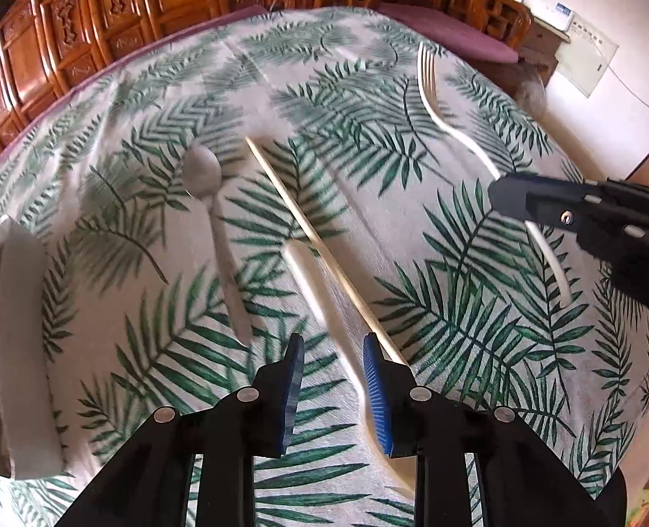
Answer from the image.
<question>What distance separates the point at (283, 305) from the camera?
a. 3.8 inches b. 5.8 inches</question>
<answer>b. 5.8 inches</answer>
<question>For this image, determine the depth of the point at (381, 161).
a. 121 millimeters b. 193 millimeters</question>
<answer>b. 193 millimeters</answer>
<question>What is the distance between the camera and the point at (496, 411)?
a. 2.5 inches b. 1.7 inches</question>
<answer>a. 2.5 inches</answer>
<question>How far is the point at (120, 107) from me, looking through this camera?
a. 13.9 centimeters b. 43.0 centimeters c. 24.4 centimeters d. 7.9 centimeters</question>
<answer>c. 24.4 centimeters</answer>
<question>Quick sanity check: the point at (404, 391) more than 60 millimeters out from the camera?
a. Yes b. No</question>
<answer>a. Yes</answer>
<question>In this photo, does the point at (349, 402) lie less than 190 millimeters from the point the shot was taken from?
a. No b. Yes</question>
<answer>b. Yes</answer>
